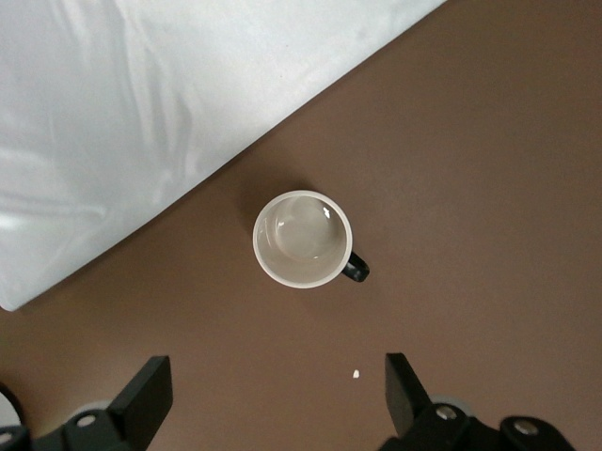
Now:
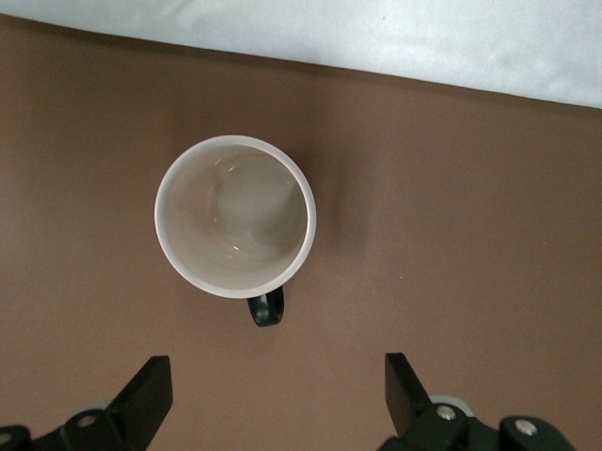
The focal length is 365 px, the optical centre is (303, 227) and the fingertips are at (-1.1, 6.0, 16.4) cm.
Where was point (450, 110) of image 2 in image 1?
[356, 87]
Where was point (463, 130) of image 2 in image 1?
[373, 90]
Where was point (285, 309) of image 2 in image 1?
[367, 262]
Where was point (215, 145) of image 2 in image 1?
[261, 217]
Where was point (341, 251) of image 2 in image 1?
[370, 208]
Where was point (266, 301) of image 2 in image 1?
[352, 265]
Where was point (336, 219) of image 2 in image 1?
[350, 196]
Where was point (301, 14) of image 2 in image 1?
[240, 114]
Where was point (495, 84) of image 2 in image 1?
[367, 52]
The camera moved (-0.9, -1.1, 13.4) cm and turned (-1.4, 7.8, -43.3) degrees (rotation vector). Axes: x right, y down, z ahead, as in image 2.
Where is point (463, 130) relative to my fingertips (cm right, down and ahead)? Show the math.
Match in image 1: (373, 90)
Lens distortion: small
Corrected for the turn = (373, 90) rotated by (1.4, -7.8, 43.3) degrees = (403, 151)
Disparity in x = 403 - 463 = -60 px
Pixels from centre = 403 - 303 = 100 px
Depth = (focal length × move right - pixels from centre × move ahead) / disparity = (365 × (-0.9) - 100 × 13.4) / (-60) = (-328.5 - 1340) / (-60) = -1668.5 / (-60) = 27.8 cm
Right of the camera = (x - centre x) × depth / focal length = (463 - 303) × 27.8 / 365 = 12.2 cm
Down from the camera = (y - centre y) × depth / focal length = (130 - 227) × 27.8 / 365 = -7.4 cm
From the fingertips = (right, down, depth) - fingertips = (12.2, -7.4, 27.8) - (-1.1, 6.0, 16.4) = (13.3, -13.4, 11.4) cm
Is that point where the fingertips would close? no
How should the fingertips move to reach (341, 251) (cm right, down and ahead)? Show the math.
Match in image 1: (370, 208)
Lens distortion: small
Corrected for the turn = (370, 208) rotated by (1.4, -7.8, 43.3) degrees = (322, 233)
Disparity in x = 322 - 341 = -19 px
Pixels from centre = 322 - 303 = 19 px
Depth = (focal length × move right - pixels from centre × move ahead) / disparity = (365 × (-0.9) - 19 × 13.4) / (-19) = (-328.5 - 254.6) / (-19) = -583.1 / (-19) = 30.7 cm
Right of the camera = (x - centre x) × depth / focal length = (341 - 303) × 30.7 / 365 = 3.2 cm
Down from the camera = (y - centre y) × depth / focal length = (251 - 227) × 30.7 / 365 = 2.0 cm
From the fingertips = (right, down, depth) - fingertips = (3.2, 2.0, 30.7) - (-1.1, 6.0, 16.4) = (4.3, -4.0, 14.3) cm
Is that point where the fingertips would close? no
